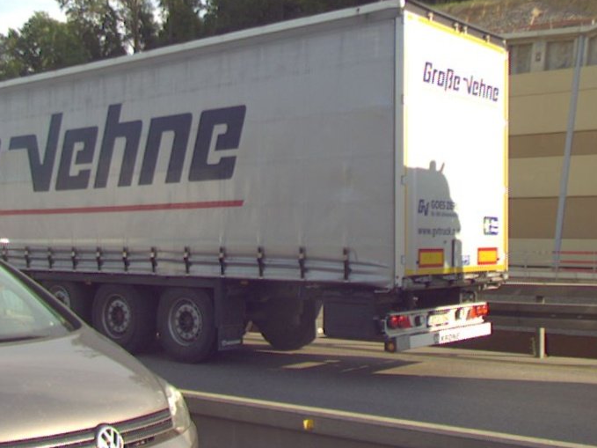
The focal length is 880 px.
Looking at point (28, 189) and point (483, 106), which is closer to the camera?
point (483, 106)

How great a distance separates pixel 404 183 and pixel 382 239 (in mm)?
607

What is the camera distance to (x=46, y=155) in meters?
12.6

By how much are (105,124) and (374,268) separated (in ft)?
15.2

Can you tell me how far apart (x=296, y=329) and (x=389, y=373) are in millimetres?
2192

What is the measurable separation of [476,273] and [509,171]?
1.51 m

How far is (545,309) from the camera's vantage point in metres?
11.4

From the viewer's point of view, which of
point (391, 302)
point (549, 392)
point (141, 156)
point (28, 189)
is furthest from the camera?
point (28, 189)

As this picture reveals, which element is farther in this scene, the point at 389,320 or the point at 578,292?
the point at 578,292

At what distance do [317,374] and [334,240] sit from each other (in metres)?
1.63

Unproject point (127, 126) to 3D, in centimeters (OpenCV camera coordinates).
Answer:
(-229, -127, 1157)

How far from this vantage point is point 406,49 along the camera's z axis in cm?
905

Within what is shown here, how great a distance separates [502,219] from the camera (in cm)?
1094

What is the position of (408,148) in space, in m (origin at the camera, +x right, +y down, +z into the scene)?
(1.10, -0.75, 9.10)

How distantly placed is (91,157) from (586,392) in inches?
273

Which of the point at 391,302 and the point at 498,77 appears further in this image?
the point at 498,77

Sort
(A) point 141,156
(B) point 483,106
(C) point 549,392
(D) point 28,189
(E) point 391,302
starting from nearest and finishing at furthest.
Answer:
(C) point 549,392
(E) point 391,302
(B) point 483,106
(A) point 141,156
(D) point 28,189

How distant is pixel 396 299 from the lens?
970 centimetres

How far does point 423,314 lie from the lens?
389 inches

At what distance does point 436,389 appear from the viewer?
9.25 m

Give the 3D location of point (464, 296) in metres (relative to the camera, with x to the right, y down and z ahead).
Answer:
(1.98, 0.85, 10.79)

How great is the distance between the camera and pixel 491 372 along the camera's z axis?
10.5 meters

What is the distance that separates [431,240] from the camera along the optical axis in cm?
944
